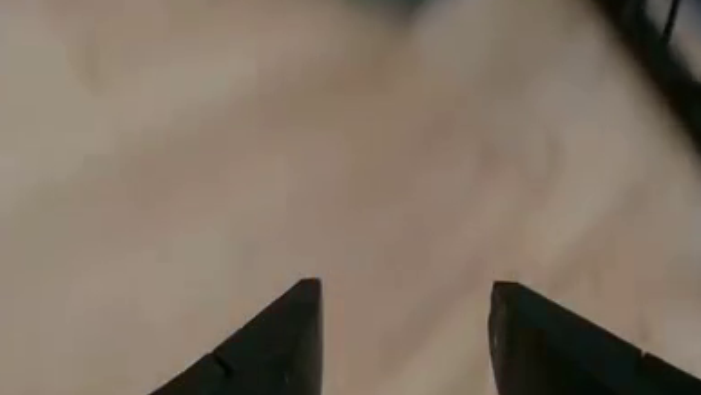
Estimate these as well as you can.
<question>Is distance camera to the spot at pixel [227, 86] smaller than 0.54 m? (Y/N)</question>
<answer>Y.</answer>
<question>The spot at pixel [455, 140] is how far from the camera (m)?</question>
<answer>About 0.439 m.</answer>
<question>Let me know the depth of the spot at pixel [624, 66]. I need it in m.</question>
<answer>About 0.594 m.</answer>
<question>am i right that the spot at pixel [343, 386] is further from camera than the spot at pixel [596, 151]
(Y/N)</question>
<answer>N.</answer>
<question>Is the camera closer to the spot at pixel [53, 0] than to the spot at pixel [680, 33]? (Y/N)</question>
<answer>Y.</answer>
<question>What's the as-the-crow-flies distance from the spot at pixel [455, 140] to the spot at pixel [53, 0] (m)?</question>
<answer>About 0.277 m.</answer>
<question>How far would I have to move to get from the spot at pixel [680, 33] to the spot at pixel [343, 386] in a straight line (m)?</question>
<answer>About 0.553 m.</answer>
